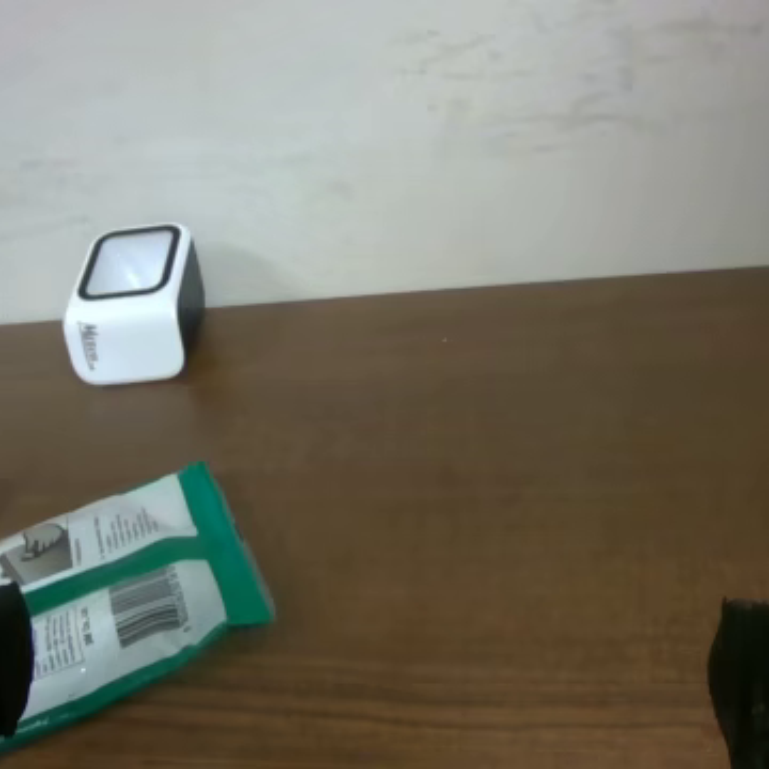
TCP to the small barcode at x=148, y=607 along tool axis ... 168 mm
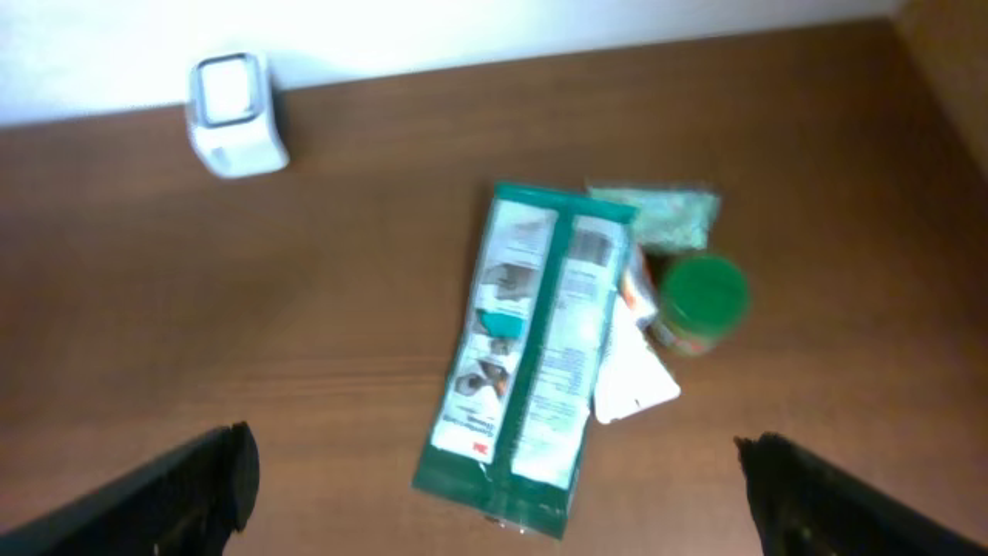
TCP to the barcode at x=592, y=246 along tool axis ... 359 mm
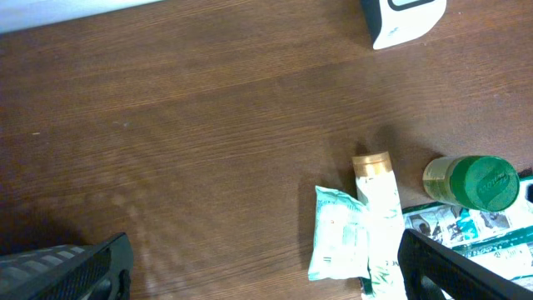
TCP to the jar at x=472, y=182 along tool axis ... 194 mm
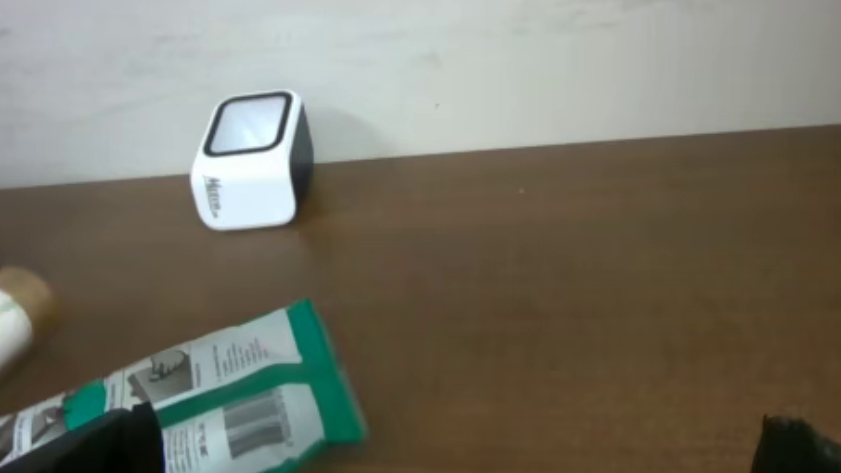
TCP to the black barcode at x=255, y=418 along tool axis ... 172 mm
